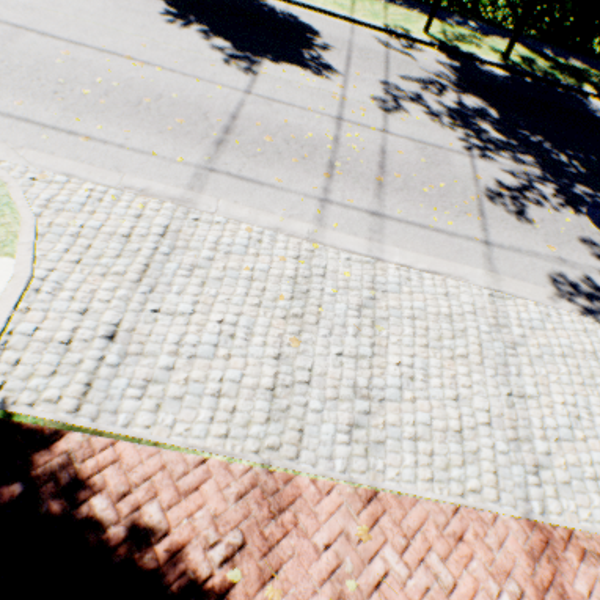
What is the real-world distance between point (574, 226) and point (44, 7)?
10836mm

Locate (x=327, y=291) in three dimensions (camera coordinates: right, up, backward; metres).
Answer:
(0.36, 0.11, -6.42)

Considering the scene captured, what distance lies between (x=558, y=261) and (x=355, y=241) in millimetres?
3516

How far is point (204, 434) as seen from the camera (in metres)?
4.89

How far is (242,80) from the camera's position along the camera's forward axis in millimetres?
9706

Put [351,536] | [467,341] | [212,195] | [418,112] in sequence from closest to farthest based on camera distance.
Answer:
[351,536]
[467,341]
[212,195]
[418,112]

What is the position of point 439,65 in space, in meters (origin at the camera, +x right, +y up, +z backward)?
(3.57, 6.01, -12.66)

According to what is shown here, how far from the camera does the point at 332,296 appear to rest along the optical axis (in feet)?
20.9

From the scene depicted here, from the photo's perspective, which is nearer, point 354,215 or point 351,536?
point 351,536

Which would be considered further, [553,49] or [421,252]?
[553,49]

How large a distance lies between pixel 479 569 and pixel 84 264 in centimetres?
517

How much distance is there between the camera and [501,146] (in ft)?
34.0

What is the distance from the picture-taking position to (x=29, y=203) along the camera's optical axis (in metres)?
6.32

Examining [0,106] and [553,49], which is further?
[553,49]

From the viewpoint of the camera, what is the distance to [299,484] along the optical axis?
474cm

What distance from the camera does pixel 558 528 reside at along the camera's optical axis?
500cm

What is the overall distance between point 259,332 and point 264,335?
0.07 metres

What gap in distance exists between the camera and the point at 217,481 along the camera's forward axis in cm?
459

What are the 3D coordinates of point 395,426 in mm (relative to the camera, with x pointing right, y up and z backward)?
(1028, -1353, -5357)

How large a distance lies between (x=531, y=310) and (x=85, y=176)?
6480 mm

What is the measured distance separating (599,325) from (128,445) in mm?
6536

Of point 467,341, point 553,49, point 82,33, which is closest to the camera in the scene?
point 467,341

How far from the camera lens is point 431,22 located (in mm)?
13412
